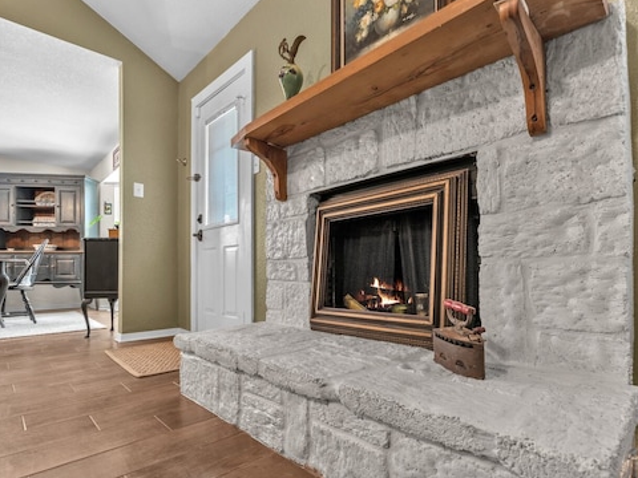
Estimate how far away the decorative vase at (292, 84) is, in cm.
173.4
